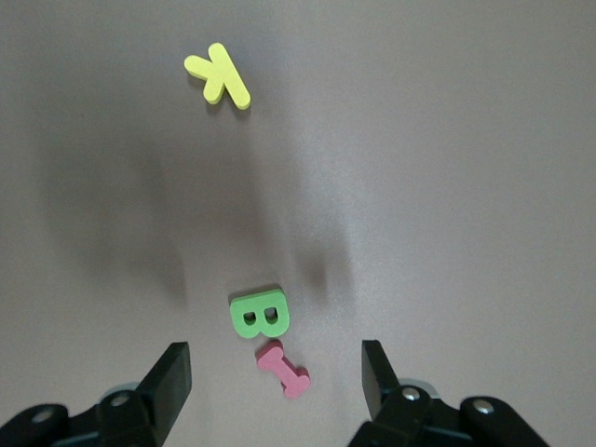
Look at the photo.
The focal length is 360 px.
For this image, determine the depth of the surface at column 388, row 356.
21.4 centimetres.
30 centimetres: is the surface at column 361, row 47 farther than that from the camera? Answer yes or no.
No.
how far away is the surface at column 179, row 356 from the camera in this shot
14.1 centimetres.
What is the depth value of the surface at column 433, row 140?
20.3 centimetres.
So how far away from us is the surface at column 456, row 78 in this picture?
20.1 centimetres.
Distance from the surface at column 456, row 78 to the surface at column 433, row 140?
3.6 centimetres.
